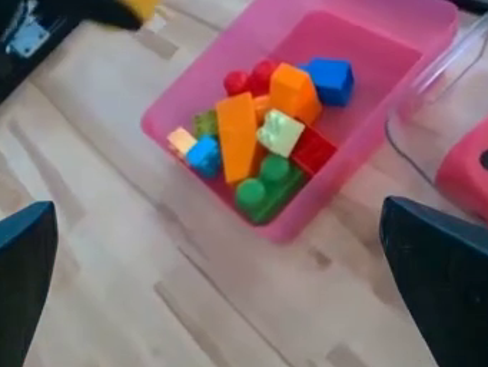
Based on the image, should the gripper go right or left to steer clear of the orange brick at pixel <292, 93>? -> left
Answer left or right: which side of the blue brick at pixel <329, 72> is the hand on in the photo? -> left
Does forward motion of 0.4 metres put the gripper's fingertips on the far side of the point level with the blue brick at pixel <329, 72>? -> yes
